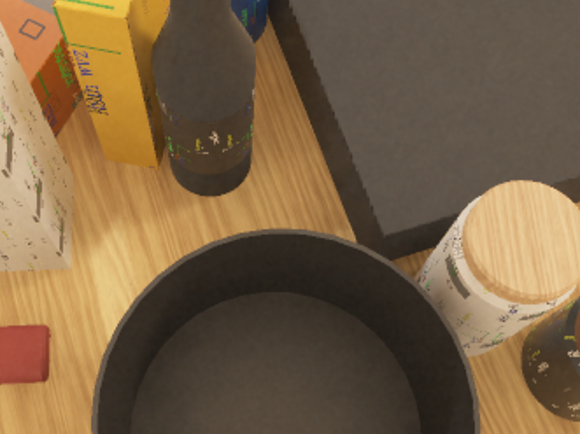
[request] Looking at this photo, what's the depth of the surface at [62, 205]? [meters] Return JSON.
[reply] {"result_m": 0.525}
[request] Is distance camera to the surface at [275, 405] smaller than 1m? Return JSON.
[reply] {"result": true}
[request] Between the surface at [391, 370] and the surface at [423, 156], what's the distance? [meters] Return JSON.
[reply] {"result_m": 0.143}
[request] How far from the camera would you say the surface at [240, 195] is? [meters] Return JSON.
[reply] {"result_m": 0.575}
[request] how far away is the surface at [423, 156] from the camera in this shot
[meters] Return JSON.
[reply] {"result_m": 0.520}
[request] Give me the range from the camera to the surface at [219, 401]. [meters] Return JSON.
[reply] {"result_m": 0.518}
